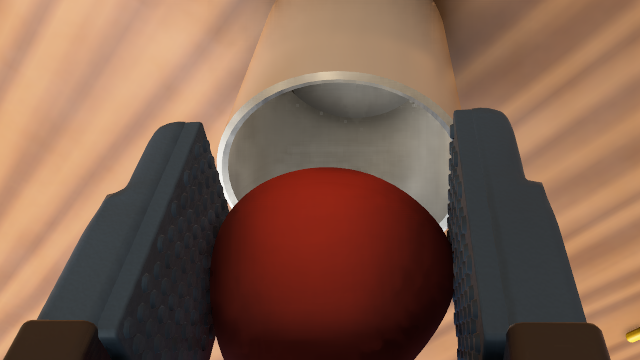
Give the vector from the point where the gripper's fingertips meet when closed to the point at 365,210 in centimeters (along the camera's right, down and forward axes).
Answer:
(0.5, 0.5, -2.1)

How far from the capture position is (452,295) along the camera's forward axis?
0.121m

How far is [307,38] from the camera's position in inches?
6.02

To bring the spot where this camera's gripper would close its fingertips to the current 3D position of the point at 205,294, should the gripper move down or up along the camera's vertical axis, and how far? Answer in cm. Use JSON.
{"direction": "down", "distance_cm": 2.2}

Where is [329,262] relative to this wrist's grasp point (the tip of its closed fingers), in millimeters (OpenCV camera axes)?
(-1, 13, -27)

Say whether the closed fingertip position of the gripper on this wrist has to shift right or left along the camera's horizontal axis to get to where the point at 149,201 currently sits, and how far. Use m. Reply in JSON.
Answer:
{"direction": "left", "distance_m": 0.033}

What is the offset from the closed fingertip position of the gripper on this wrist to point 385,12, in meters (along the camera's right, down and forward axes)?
(0.015, -0.047, 0.032)

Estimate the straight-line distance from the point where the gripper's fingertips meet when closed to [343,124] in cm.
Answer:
9.8

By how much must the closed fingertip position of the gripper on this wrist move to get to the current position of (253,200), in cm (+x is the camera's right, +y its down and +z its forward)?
(-1.6, 0.3, -1.3)

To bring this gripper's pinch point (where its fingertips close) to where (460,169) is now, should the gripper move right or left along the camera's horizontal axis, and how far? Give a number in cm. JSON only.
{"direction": "right", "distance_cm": 2.1}

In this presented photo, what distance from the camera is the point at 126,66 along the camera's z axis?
230 mm

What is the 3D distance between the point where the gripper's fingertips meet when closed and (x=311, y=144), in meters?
0.084

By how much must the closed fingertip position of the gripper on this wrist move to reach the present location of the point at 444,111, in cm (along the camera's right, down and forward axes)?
(2.7, -1.7, 1.0)

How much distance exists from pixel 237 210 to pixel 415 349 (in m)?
0.044

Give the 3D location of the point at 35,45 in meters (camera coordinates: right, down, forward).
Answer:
(-0.109, -0.051, 0.227)

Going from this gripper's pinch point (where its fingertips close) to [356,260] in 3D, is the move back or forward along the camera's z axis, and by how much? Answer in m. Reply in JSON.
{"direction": "back", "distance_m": 0.027}

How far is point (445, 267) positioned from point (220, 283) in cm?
4.3

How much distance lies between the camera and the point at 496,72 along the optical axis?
21.8 cm

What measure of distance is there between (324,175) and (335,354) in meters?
0.034

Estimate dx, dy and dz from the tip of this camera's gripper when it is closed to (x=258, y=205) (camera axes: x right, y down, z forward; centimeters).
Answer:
(-1.5, 0.4, -1.6)
